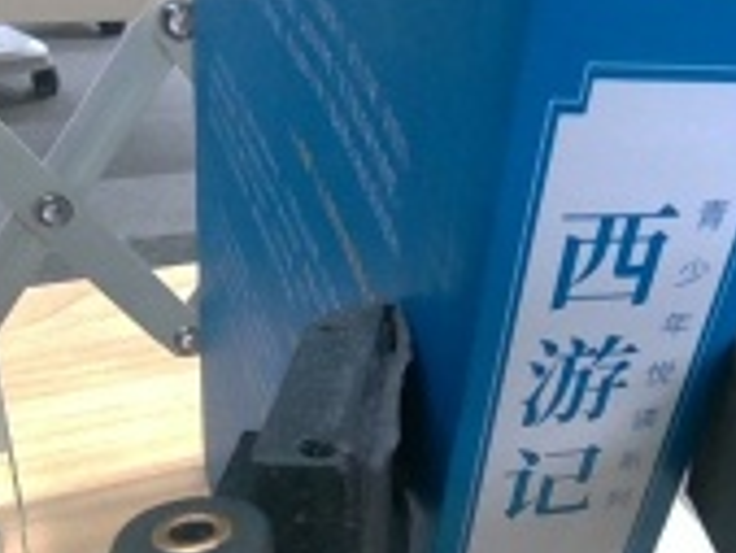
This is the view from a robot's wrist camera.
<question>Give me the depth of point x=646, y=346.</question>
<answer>Its depth is about 8.2 centimetres.</answer>
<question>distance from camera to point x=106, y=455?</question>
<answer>I'd estimate 31.4 centimetres.</answer>
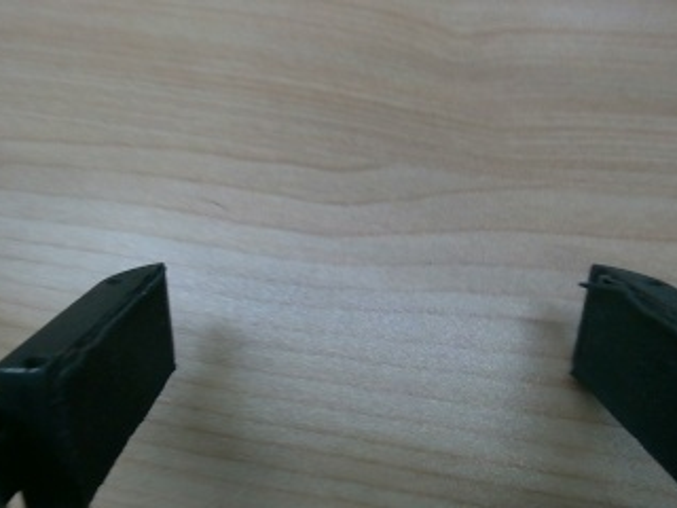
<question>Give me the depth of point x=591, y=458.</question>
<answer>Its depth is about 9.5 centimetres.</answer>
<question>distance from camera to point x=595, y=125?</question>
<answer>I'd estimate 12.2 centimetres.</answer>
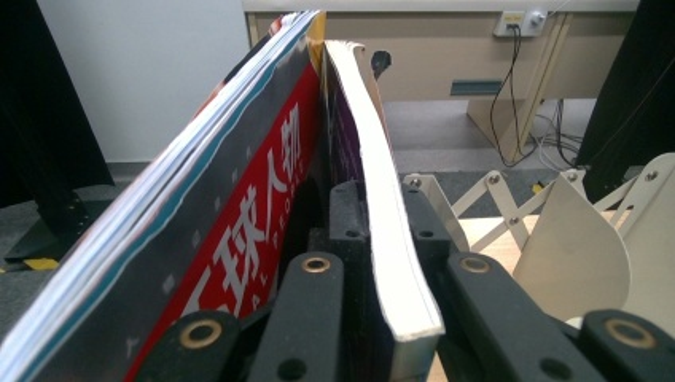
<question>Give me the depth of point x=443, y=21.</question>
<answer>Its depth is about 128.4 centimetres.</answer>
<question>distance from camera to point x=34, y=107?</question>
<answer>I'd estimate 113.3 centimetres.</answer>
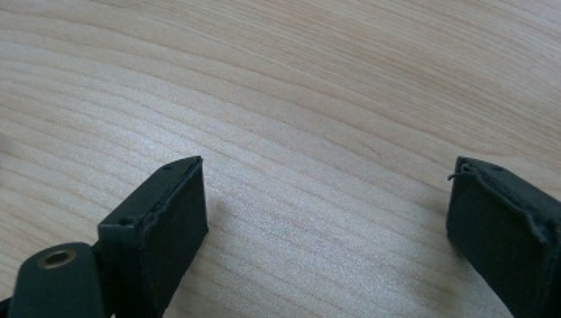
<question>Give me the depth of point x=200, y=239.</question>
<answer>Its depth is about 10.0 centimetres.</answer>
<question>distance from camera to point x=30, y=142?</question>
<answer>I'd estimate 12.1 centimetres.</answer>
